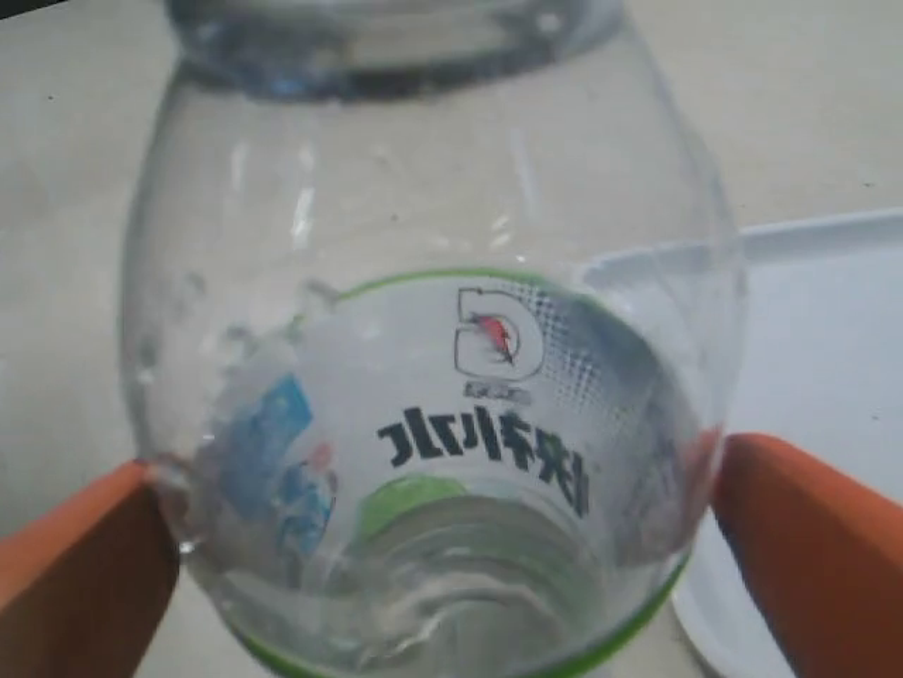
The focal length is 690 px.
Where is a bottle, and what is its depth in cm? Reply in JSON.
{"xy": [400, 243], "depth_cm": 35.8}
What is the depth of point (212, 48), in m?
0.55
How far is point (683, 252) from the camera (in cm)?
32.8
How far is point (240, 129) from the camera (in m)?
0.46
